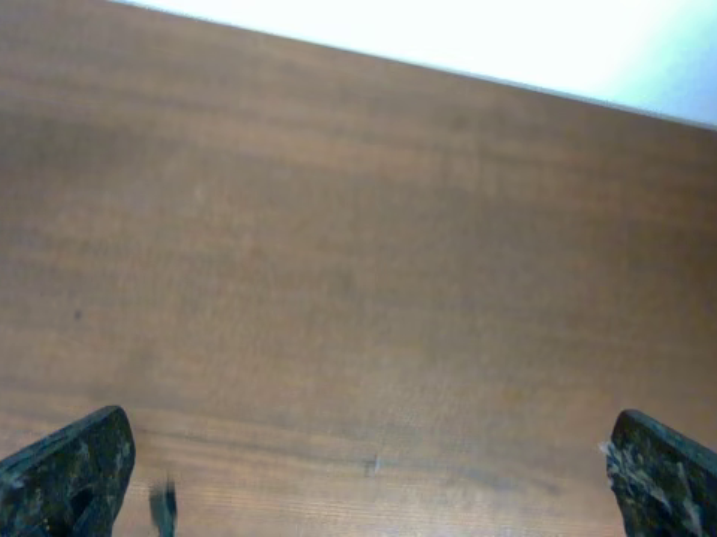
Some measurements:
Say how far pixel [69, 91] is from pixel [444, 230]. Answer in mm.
Around 365 mm.

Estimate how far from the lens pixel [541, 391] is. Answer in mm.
I'd say 426 mm.

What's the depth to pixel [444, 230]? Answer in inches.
Depth: 18.2 in.

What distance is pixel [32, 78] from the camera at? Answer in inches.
17.3 in from the camera.

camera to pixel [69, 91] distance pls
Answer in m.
Depth: 0.441 m.

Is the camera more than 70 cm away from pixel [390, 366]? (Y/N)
N

